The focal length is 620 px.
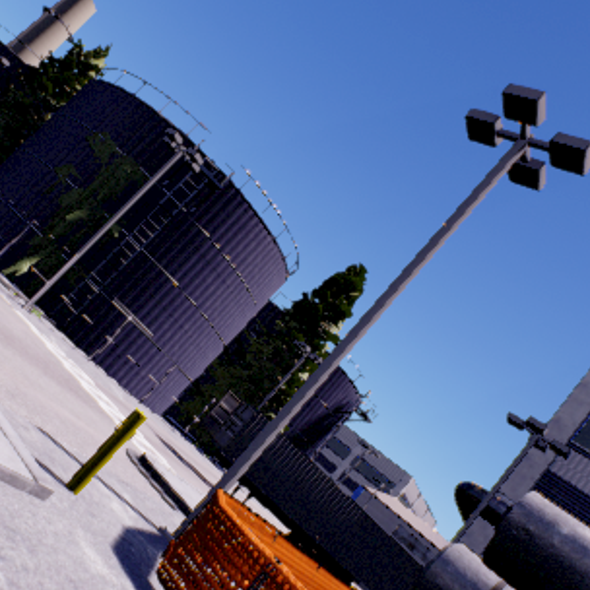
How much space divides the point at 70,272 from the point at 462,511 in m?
21.5

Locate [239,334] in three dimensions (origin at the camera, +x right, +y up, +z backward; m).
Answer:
(-4.34, -2.85, -45.16)

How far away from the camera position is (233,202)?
34.4m

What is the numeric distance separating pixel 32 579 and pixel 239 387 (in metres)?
39.1

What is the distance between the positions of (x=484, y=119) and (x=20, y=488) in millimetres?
10776

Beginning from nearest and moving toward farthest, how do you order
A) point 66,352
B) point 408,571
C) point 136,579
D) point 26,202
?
1. point 136,579
2. point 66,352
3. point 408,571
4. point 26,202

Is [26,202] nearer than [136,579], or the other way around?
[136,579]

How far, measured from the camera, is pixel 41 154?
33604mm

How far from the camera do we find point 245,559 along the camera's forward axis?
7.05 metres

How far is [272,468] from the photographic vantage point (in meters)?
27.1

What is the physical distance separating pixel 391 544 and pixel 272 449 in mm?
7237

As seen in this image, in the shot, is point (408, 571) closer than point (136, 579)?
No

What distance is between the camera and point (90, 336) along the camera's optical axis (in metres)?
31.5

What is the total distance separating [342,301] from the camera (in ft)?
152

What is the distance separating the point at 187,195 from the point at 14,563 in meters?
29.7

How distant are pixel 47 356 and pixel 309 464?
13252mm

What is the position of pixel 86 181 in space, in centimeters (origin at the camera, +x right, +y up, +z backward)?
(-1137, 614, -3220)

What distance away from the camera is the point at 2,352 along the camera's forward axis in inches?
517

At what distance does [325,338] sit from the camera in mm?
46845

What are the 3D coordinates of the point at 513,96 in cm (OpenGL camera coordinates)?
(384, 361, -1178)

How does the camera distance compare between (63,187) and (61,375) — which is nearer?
(61,375)

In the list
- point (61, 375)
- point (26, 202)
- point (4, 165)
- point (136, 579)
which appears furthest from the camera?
point (4, 165)

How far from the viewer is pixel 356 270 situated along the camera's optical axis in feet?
157
